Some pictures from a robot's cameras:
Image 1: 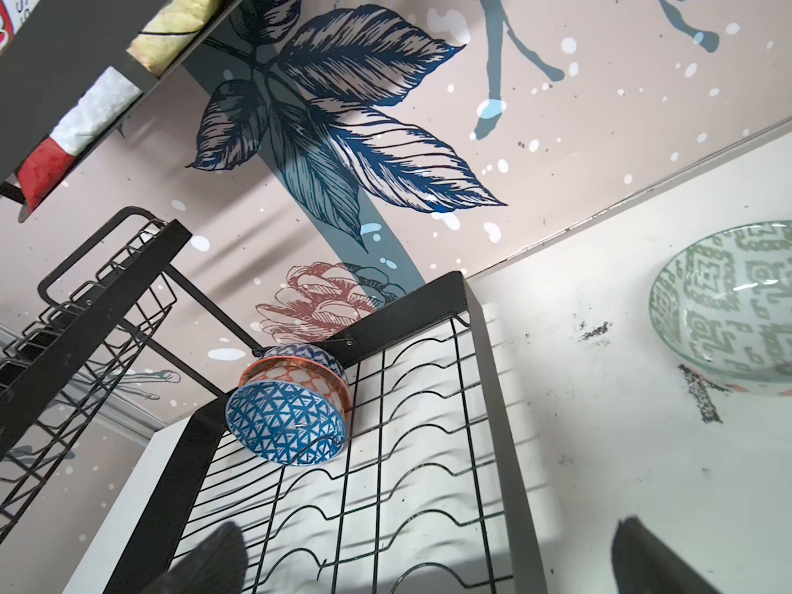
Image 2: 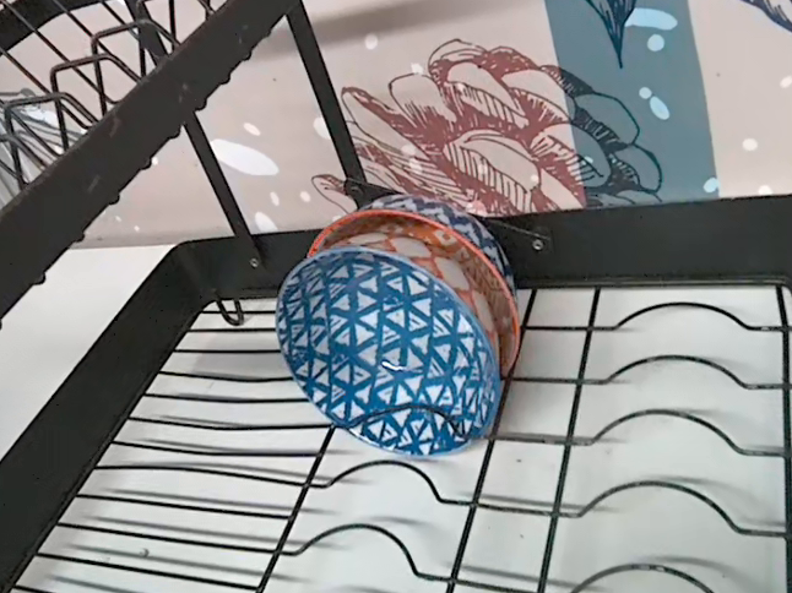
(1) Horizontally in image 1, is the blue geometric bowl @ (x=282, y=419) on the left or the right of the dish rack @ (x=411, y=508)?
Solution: left
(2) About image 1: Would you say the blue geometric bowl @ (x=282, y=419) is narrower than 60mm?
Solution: nope
